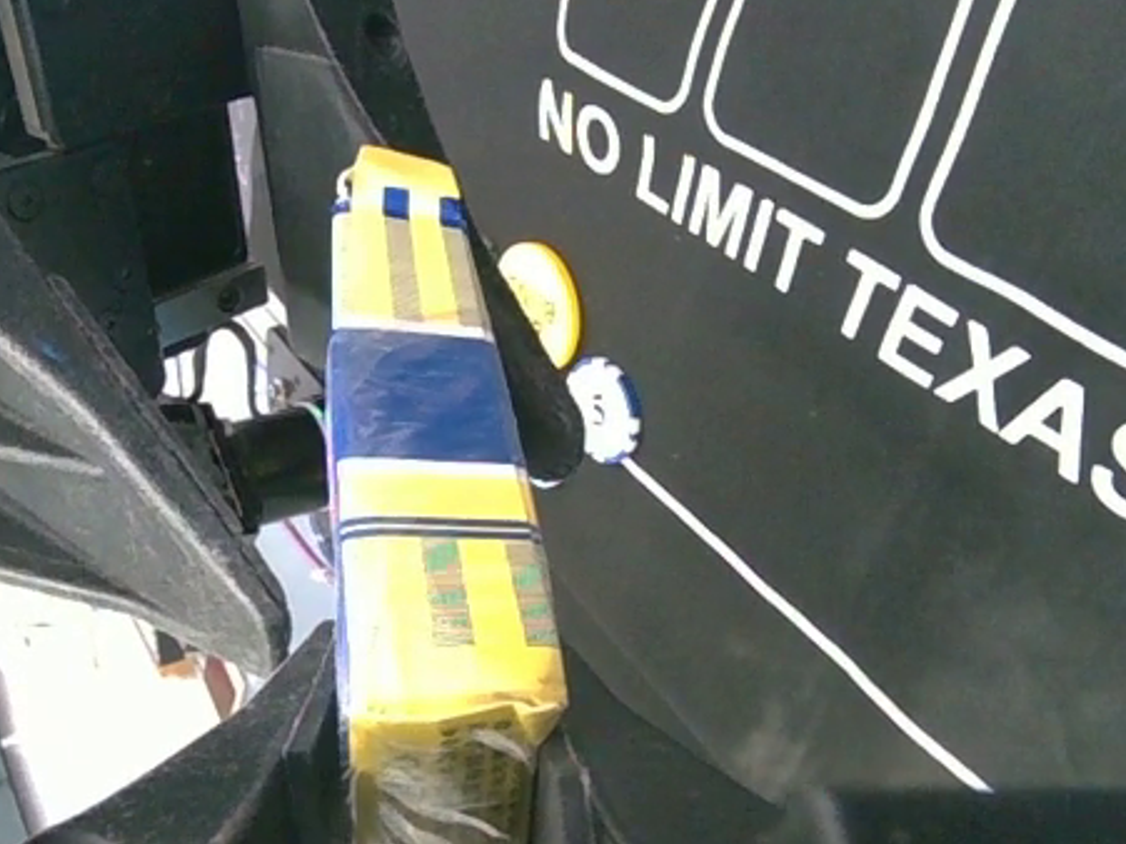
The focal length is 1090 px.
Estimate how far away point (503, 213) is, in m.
0.42
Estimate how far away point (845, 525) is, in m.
0.31
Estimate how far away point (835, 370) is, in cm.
30.2
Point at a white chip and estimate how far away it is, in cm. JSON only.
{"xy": [612, 445], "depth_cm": 39.9}
